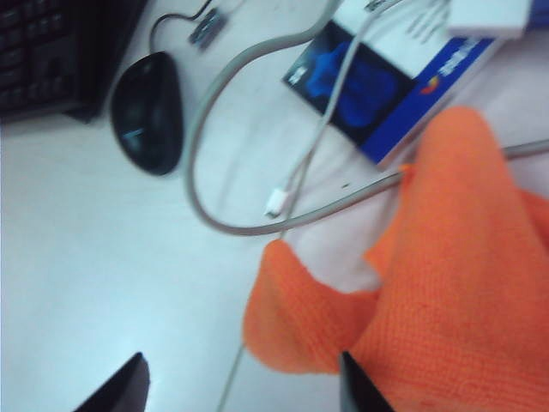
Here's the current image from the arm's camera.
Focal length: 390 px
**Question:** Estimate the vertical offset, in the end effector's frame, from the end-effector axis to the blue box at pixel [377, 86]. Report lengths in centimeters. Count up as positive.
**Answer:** +1.6

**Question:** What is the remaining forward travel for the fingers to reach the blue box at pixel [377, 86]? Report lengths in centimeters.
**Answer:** 19.2

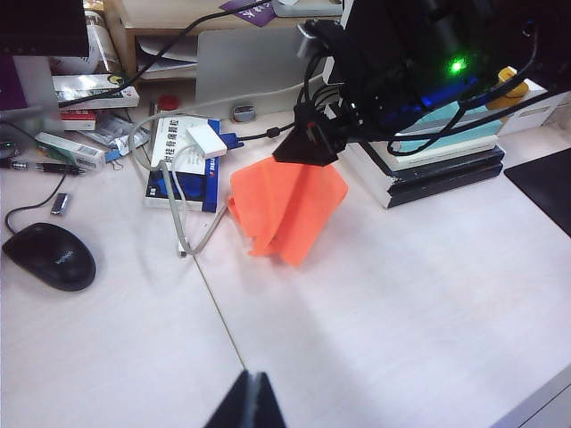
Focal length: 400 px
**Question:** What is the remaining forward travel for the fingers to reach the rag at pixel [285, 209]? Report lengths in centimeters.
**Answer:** 40.5

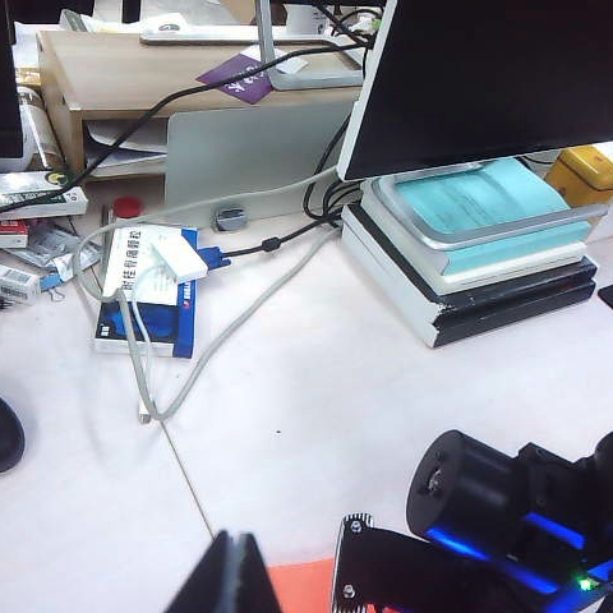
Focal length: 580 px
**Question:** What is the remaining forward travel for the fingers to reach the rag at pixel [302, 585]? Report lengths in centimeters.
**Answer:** 22.7

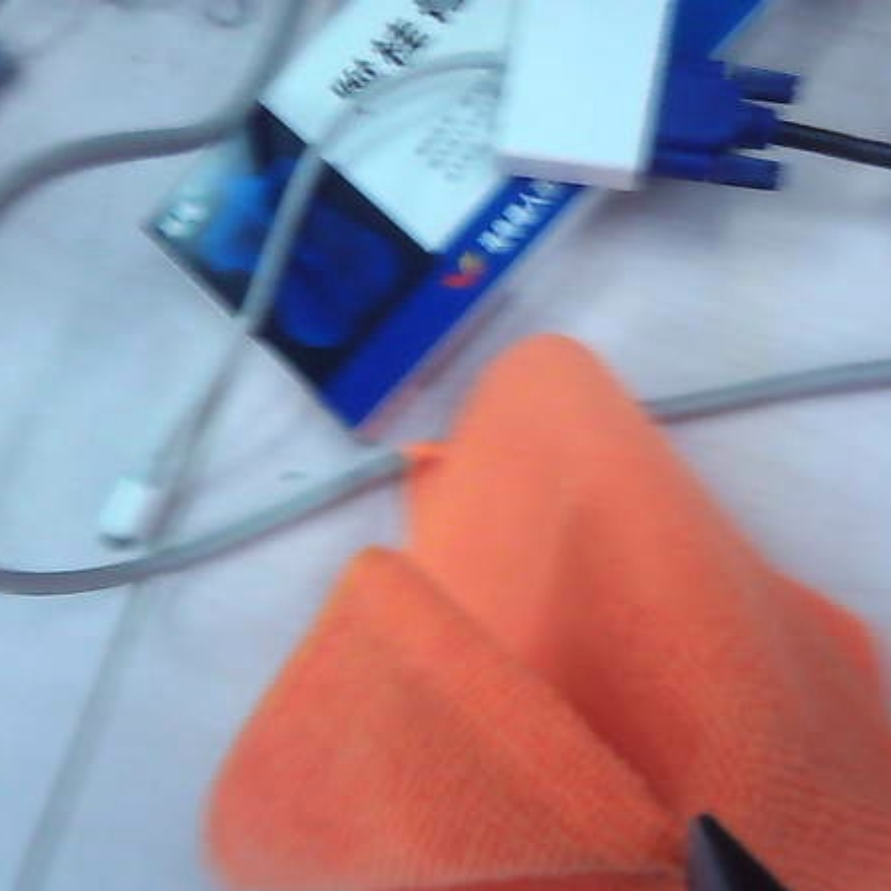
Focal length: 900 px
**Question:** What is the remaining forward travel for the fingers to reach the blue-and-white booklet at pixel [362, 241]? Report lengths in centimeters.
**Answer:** 19.9

